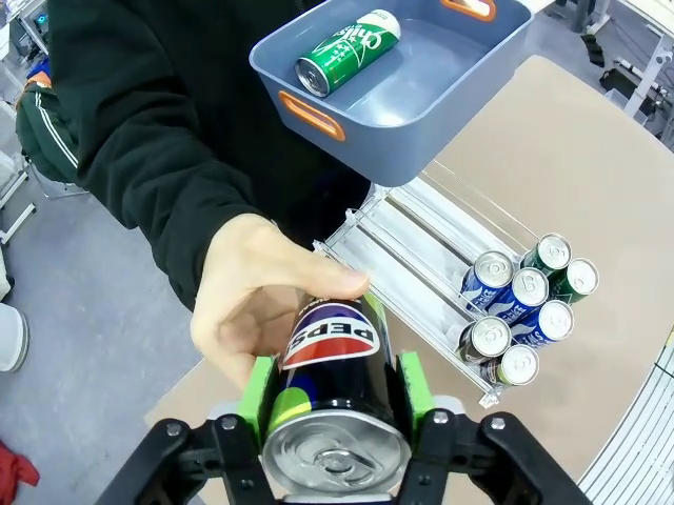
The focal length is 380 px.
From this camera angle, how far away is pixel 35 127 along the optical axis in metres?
1.347

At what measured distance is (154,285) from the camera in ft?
5.428

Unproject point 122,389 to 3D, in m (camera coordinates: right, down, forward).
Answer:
(-0.992, 0.621, 1.468)

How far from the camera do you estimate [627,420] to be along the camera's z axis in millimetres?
487

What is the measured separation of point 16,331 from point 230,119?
2.046m

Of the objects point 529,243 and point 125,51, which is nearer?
point 125,51

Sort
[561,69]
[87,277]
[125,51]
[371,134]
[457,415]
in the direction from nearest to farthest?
[457,415] → [371,134] → [125,51] → [561,69] → [87,277]

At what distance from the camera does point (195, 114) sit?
1.350ft

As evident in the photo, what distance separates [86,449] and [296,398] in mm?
1944

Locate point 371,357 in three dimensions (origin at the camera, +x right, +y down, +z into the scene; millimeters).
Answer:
(12, 37, 132)

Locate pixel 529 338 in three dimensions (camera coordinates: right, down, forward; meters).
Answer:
(0.257, 0.113, 0.459)

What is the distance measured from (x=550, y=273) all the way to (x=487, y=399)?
0.677 feet

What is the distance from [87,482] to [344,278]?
195.6 cm

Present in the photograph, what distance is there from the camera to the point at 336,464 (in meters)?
0.107

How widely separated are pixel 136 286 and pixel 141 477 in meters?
1.847

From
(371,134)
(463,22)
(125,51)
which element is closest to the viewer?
(371,134)

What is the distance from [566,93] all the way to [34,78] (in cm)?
214.2

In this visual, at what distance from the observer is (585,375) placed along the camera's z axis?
0.509m

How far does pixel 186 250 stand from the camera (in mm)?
260

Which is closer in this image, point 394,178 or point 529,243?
point 394,178

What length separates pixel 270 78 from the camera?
0.328 meters

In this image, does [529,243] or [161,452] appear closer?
[161,452]

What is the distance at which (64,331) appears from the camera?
5.253ft
